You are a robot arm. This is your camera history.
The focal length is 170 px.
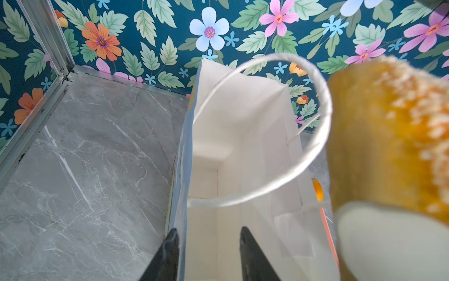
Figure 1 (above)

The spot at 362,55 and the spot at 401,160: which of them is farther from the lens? The spot at 362,55.
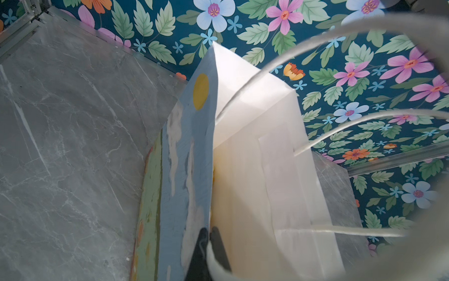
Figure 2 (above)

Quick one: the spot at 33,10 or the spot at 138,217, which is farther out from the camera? The spot at 33,10.
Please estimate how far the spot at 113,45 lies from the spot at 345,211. Approximately 909 mm.
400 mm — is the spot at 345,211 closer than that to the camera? No.
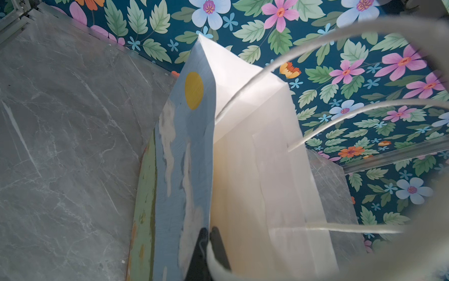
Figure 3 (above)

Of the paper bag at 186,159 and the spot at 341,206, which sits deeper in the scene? The spot at 341,206.
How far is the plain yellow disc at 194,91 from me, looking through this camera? Approximately 144 mm.
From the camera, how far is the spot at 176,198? Approximately 133 mm.
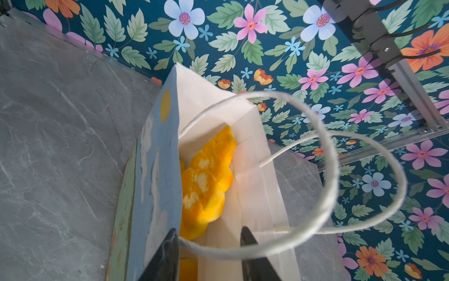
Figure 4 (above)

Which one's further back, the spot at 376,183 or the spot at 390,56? The spot at 376,183.
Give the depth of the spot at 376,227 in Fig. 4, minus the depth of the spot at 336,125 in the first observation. 608 mm.
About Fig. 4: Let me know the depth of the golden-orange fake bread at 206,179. Approximately 200 mm.
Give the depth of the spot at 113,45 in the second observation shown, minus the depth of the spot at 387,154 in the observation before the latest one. -328 mm.
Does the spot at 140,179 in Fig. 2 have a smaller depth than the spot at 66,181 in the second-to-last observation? No.
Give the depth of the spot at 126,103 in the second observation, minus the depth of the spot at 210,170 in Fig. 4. 151 mm.
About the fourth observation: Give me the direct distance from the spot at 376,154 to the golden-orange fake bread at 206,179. Approximately 851 mm.
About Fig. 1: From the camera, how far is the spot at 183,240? Approximately 104 mm.
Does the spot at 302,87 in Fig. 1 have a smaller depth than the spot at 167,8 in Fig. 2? No.
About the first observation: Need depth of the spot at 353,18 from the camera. Approximately 370 mm.
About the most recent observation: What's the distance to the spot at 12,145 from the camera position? Approximately 243 mm.
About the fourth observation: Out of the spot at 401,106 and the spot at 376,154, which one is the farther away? The spot at 376,154.
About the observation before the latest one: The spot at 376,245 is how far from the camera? Approximately 686 mm.
